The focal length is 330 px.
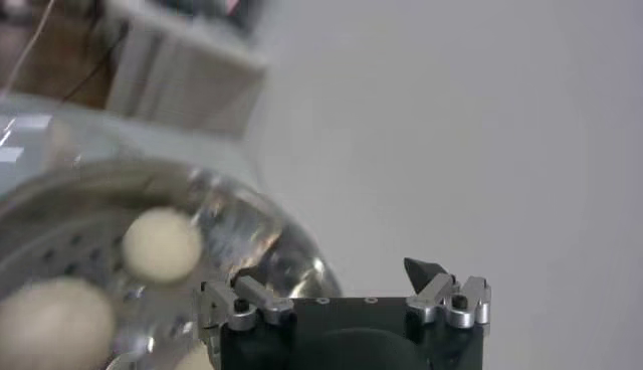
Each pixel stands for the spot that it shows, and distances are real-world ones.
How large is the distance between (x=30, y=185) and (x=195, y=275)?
0.163 m

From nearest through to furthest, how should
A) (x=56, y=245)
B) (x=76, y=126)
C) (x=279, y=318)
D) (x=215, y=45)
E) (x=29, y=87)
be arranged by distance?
(x=279, y=318) → (x=56, y=245) → (x=76, y=126) → (x=215, y=45) → (x=29, y=87)

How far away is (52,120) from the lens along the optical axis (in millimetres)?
586

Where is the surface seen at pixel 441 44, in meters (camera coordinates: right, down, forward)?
(0.194, -0.241, 0.543)

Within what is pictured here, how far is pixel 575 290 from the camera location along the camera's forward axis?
39.5cm

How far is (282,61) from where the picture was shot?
2.682 ft

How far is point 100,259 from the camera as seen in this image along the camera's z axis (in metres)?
0.305

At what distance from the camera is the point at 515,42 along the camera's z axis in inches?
18.33

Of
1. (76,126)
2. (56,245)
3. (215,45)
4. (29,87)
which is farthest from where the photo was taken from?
(29,87)

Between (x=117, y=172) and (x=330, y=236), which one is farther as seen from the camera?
(x=330, y=236)

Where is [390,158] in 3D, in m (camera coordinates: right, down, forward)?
(0.117, -0.058, 0.587)

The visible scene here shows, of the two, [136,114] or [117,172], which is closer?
[117,172]

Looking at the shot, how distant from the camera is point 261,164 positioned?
829 millimetres

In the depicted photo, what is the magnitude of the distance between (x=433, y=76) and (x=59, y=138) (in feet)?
2.076

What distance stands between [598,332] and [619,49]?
1.080ft

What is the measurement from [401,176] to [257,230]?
0.912 ft

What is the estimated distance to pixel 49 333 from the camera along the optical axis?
9.15 inches

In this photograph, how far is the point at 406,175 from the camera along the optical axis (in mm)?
563

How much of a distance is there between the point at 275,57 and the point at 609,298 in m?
0.792

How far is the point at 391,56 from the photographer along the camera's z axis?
1.994 ft

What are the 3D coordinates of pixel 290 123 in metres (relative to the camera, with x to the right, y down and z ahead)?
(-0.077, -0.158, 0.773)

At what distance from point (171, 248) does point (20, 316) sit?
0.387 ft

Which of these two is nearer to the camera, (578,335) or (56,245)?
(56,245)
